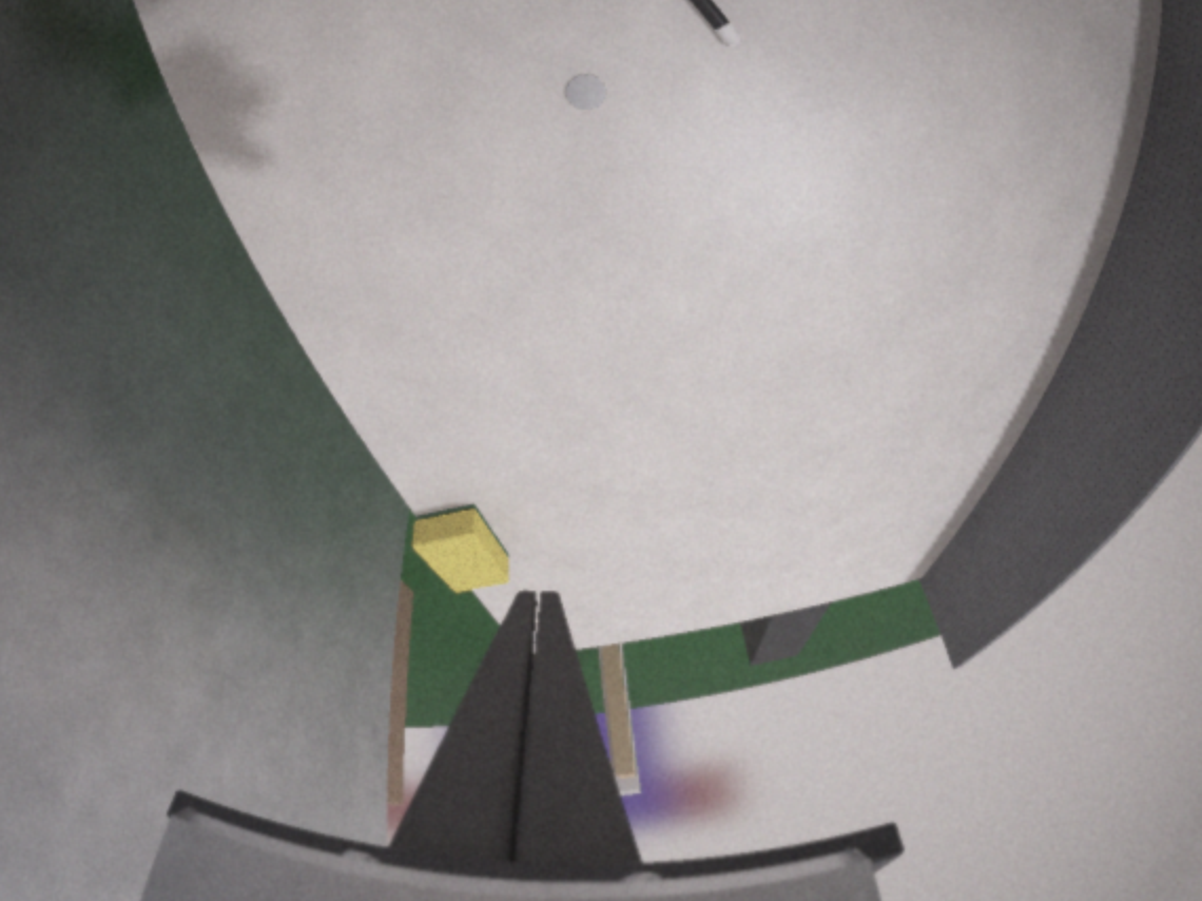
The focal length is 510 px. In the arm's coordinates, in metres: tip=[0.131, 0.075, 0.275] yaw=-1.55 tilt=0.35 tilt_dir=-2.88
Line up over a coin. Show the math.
Coin: at (585, 91)
Going straight down, the gripper lands at: (530, 204)
Gap right in the image ~ 0.032 m
Gap up in the image ~ 0.071 m
Image right, in the arm's axes = (cos(yaw), sin(yaw)) = (cos(-1.55), sin(-1.55)) = (0.021, -1.000)
Image up, in the arm's axes = (-sin(yaw), cos(yaw)) = (1.000, 0.021)
Move = gap right * image right + gap up * image up = 0.032 * (0.021, -1.000) + 0.071 * (1.000, 0.021) = (0.072, -0.031) m
Goal = tip + move = (0.131, 0.075) + (0.072, -0.031) = (0.203, 0.044) m
Length of the move = sqrt(0.072**2 + (-0.031)**2) = 0.078 m
Lined up before the move (within 0.02 m)? 0.078 >= 0.02, so no
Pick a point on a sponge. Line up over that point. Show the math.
Sponge: at (462, 547)
Going straight down, the gripper lands at: (530, 204)
Gap right in the image ~ -0.091 m
Gap up in the image ~ -0.314 m
Image right, in the arm's axes = (cos(yaw), sin(yaw)) = (cos(-1.55), sin(-1.55)) = (0.021, -1.000)
Image up, in the arm's axes = (-sin(yaw), cos(yaw)) = (1.000, 0.021)
Move = gap right * image right + gap up * image up = -0.091 * (0.021, -1.000) + (-0.314) * (1.000, 0.021) = (-0.316, 0.084) m
Goal = tip + move = (0.131, 0.075) + (-0.316, 0.084) = (-0.185, 0.159) m
Length of the move = sqrt((-0.316)**2 + 0.084**2) = 0.327 m
Lined up before the move (within 0.02 m)? 0.327 >= 0.02, so no
